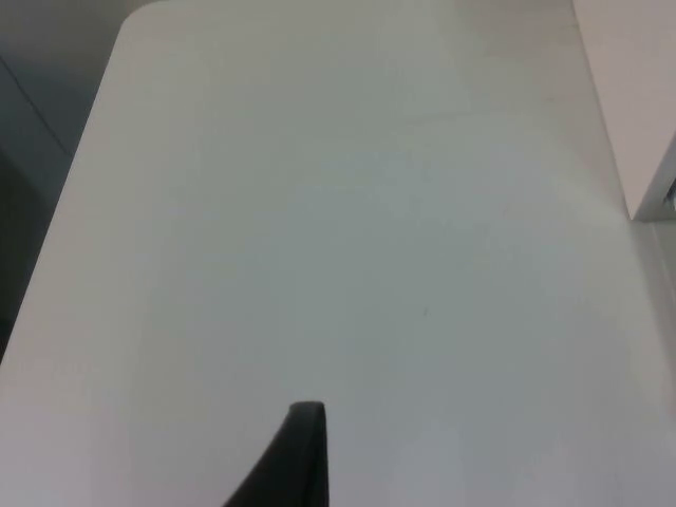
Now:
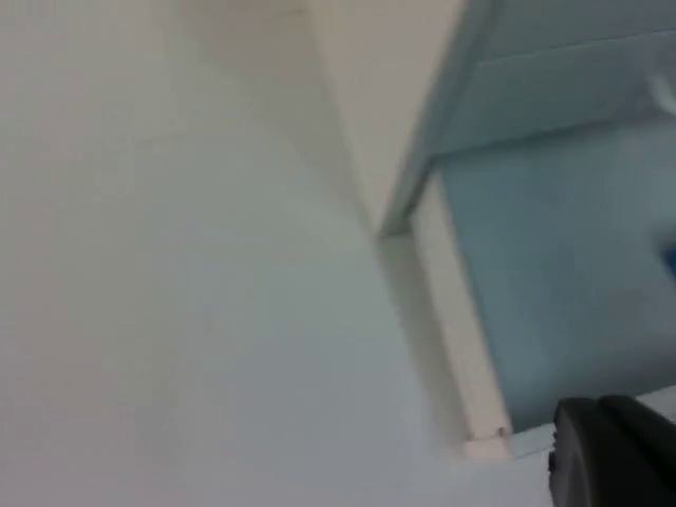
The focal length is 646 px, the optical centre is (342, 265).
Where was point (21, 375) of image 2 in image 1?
[310, 266]
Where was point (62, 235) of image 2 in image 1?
[360, 169]
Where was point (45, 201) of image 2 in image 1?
[352, 142]
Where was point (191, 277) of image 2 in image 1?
[460, 220]
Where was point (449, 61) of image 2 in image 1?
out of view
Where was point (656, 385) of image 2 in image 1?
out of view
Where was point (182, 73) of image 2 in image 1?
[481, 59]
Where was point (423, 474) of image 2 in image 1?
[660, 439]
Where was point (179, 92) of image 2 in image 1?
[476, 73]
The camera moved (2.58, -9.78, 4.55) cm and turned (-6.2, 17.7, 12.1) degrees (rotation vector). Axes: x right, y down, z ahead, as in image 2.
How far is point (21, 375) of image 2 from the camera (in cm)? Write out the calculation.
Same point in image 1: (310, 266)
Lens distortion: small
With the camera's turn undone = (310, 266) rotated by (6.2, -17.7, -12.1) degrees = (94, 223)
Disparity in y = 223 - 375 = -152 px
Pixels from centre = 223 - 265 = -42 px
Depth = (focal length · move down - pixels from centre · move ahead) / disparity = (646 · (-9.78) - (-42) · 4.55) / (-152) = (-6317.88 - (-191.1)) / (-152) = -6126.78 / (-152) = 40.3 cm
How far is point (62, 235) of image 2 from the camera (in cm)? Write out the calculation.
Same point in image 1: (360, 169)
Lens distortion: small
With the camera's turn undone = (360, 169) rotated by (6.2, -17.7, -12.1) degrees = (125, 110)
Disparity in y = 110 - 235 = -125 px
Pixels from centre = 110 - 265 = -155 px
Depth = (focal length · move down - pixels from centre · move ahead) / disparity = (646 · (-9.78) - (-155) · 4.55) / (-125) = (-6317.88 - (-705.25)) / (-125) = -5612.63 / (-125) = 44.9 cm
